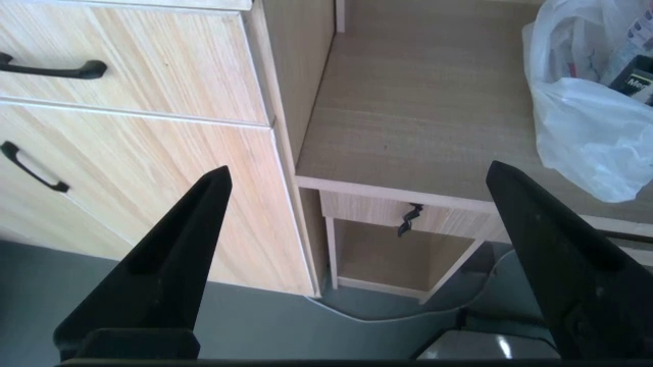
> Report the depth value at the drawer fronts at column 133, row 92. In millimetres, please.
344 mm
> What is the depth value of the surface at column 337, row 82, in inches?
21 in
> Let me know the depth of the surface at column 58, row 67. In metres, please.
0.33 m
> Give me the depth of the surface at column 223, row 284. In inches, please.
42 in
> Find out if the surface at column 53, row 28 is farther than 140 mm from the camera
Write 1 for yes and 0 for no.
1
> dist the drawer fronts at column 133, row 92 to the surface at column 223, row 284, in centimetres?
84 cm
